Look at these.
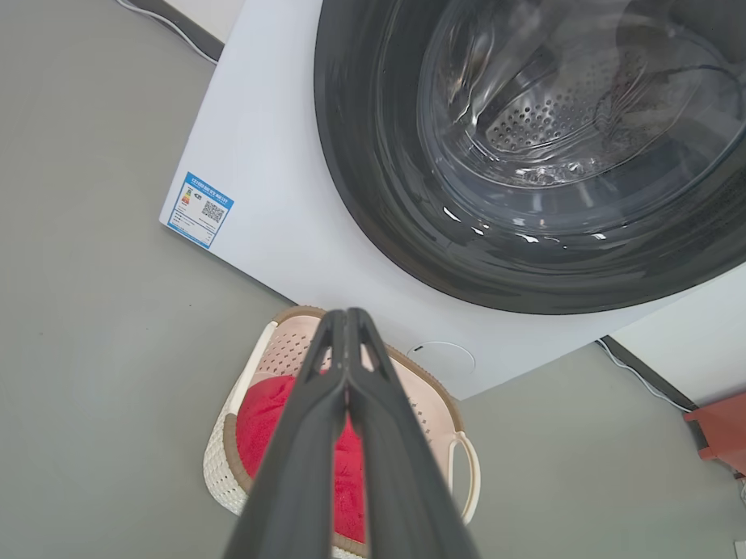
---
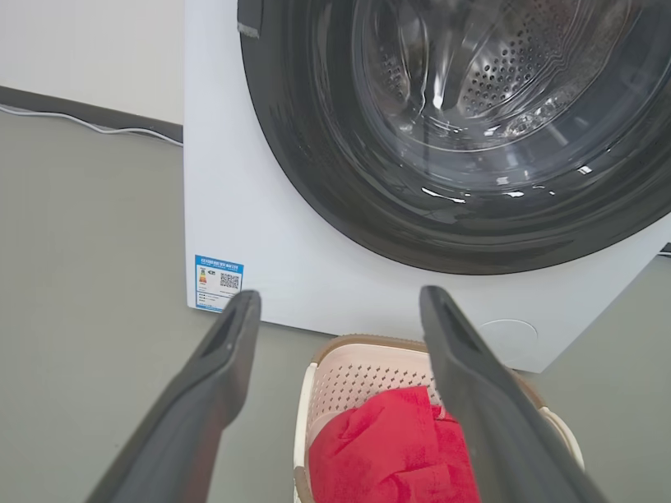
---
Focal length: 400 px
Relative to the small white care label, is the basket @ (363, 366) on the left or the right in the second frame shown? Right
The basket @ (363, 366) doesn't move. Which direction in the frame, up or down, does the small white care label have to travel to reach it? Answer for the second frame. Down
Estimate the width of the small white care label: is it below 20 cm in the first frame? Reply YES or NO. YES
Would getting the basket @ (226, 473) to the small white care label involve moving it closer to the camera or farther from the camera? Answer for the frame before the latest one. Farther
